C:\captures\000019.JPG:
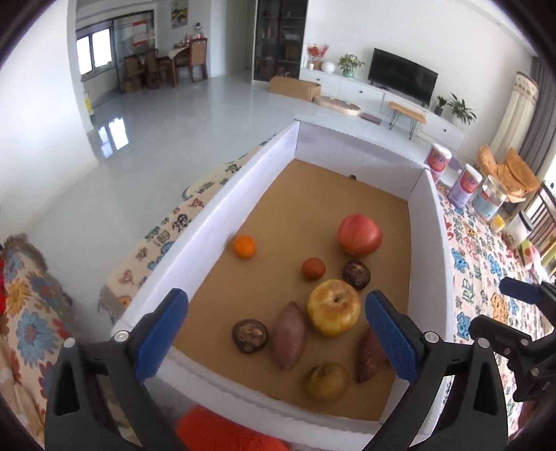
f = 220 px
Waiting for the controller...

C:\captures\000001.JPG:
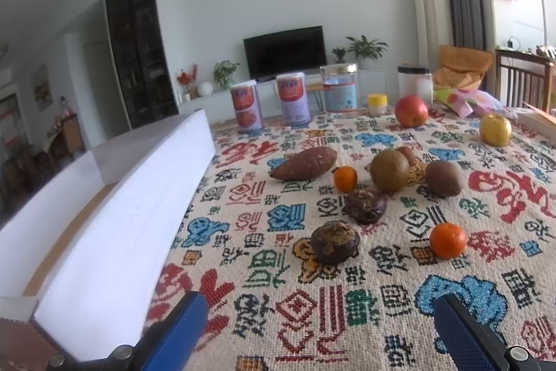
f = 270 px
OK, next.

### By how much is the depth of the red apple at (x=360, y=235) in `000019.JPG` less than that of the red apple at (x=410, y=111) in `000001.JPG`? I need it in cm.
19.5 cm.

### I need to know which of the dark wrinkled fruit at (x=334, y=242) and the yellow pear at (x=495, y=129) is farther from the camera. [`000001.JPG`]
The yellow pear.

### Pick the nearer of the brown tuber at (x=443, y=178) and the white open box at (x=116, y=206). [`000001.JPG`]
The white open box.

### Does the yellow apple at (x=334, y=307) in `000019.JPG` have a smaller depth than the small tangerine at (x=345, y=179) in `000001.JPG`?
Yes.

